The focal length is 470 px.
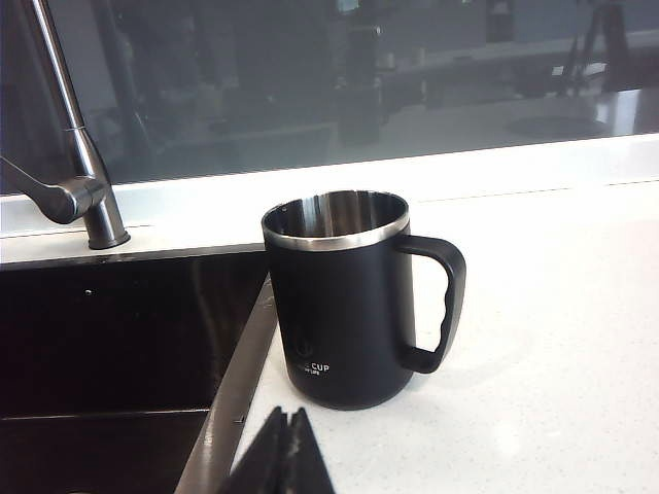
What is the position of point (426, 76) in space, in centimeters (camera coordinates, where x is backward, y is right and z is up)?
(-56.8, 11.0, 20.4)

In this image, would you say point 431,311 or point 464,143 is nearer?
point 431,311

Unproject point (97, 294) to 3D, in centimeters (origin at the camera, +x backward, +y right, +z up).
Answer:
(-51.8, -26.2, -5.4)

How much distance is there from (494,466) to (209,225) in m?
0.470

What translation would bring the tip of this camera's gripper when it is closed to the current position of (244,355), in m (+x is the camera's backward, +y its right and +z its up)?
(-0.235, -0.055, -0.040)

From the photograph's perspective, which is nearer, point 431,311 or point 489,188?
point 431,311

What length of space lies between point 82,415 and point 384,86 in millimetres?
545

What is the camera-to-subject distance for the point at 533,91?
568 mm

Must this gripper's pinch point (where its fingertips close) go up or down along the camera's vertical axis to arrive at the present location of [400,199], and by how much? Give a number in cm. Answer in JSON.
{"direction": "up", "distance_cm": 6.4}

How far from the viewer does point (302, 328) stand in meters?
0.255

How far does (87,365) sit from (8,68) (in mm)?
383

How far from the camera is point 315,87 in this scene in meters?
0.582

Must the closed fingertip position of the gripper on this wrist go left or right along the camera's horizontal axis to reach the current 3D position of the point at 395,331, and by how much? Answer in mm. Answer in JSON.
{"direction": "right", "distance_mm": 42}

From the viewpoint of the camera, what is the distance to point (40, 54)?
50.4cm

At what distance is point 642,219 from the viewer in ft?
1.602

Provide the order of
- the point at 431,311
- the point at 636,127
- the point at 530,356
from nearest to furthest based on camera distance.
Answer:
the point at 530,356
the point at 431,311
the point at 636,127

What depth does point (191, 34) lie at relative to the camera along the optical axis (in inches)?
22.23

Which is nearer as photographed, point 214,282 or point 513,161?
point 214,282

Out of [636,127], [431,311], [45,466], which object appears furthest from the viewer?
[636,127]

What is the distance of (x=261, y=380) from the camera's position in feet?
1.006

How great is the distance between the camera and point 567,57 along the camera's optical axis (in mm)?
550

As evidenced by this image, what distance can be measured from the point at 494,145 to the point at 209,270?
382 mm

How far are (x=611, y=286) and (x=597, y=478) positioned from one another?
0.647 ft

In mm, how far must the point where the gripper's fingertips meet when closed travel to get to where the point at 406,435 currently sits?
174

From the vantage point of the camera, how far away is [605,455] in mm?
227

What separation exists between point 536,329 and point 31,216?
63.7 cm

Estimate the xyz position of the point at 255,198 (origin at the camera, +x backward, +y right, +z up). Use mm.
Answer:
(-619, -105, 63)
